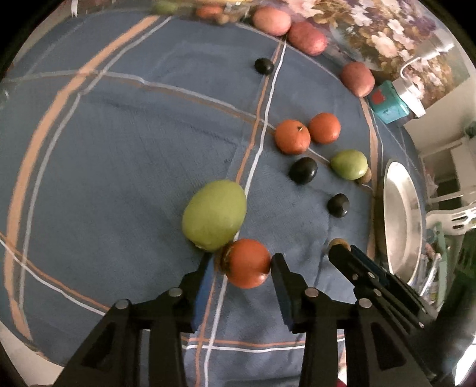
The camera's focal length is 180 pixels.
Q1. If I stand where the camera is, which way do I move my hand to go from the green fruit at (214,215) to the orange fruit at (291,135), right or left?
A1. Right

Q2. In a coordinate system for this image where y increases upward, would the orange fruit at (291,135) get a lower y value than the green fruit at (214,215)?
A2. No

